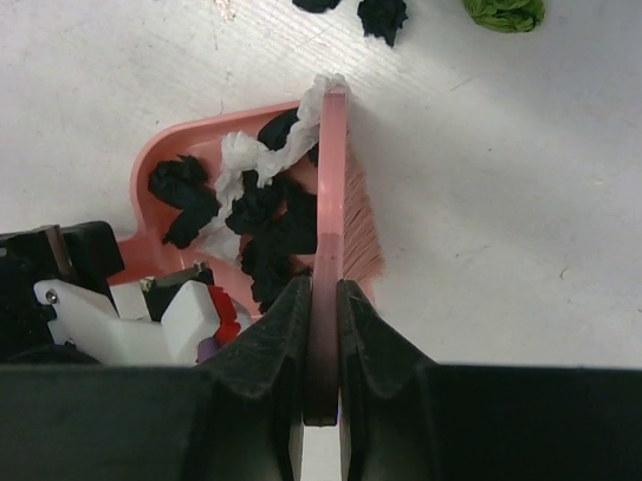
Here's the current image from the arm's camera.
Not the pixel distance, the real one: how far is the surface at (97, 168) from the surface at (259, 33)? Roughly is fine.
The estimated distance from the surface at (259, 33) to the surface at (97, 168) is 13 centimetres.
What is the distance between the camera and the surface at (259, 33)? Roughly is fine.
The picture puts the surface at (259, 33) at a depth of 26 centimetres.
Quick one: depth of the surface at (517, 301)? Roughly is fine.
In camera coordinates, the surface at (517, 301) has a depth of 29 centimetres.
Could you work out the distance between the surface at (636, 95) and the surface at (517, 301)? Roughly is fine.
The real-world distance between the surface at (636, 95) and the surface at (517, 301) is approximately 14 centimetres.
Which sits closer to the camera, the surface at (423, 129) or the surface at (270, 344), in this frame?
Between the surface at (423, 129) and the surface at (270, 344), the one more in the foreground is the surface at (270, 344).
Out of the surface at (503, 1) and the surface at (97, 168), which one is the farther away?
Of the two, the surface at (503, 1) and the surface at (97, 168), the farther is the surface at (97, 168).
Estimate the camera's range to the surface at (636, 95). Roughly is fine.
Measured from the camera, the surface at (636, 95) is 25 centimetres away.
